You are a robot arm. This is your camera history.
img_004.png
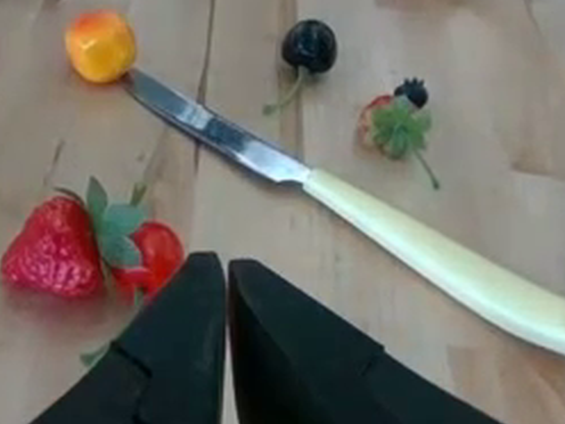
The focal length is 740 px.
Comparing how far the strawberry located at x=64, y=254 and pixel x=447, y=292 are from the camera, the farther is pixel x=447, y=292.
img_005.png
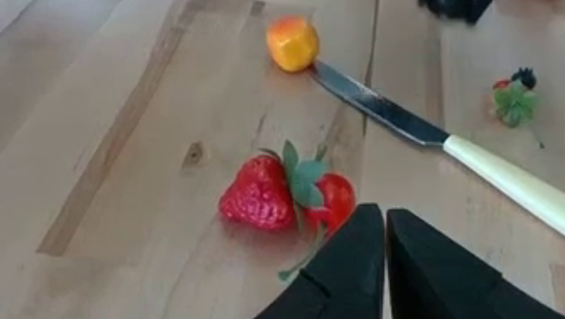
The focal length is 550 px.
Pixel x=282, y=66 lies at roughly 0.321 m from the camera.
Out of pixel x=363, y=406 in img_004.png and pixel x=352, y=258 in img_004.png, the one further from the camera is pixel x=352, y=258 in img_004.png.
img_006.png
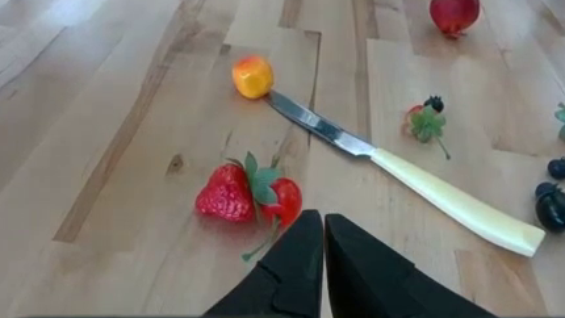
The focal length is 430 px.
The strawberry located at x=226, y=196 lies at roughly 0.230 m from the camera.
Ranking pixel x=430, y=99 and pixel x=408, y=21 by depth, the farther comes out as pixel x=408, y=21.
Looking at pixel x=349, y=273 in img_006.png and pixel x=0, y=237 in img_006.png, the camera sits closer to pixel x=349, y=273 in img_006.png.
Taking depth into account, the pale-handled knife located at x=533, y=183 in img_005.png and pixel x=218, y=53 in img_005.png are 0.198 m apart.
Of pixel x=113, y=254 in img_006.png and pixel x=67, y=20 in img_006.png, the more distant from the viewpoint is pixel x=67, y=20 in img_006.png.
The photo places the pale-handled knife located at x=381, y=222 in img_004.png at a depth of 0.280 m.
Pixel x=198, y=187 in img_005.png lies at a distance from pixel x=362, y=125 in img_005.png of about 0.094 m.
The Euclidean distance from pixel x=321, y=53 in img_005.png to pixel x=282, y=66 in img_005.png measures 0.034 m.
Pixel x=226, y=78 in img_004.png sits 0.337 m from the camera.
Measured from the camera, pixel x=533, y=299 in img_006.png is 0.221 m away.
